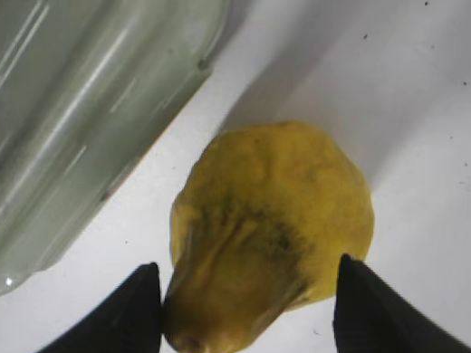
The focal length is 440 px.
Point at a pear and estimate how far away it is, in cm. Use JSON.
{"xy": [265, 236], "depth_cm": 12.3}
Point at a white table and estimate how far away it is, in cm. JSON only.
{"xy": [450, 109], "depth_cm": 17.0}
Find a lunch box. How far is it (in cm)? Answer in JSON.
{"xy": [62, 118], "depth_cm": 11.7}
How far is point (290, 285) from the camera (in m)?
0.127
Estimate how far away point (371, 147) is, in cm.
17.8
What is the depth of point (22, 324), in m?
0.225
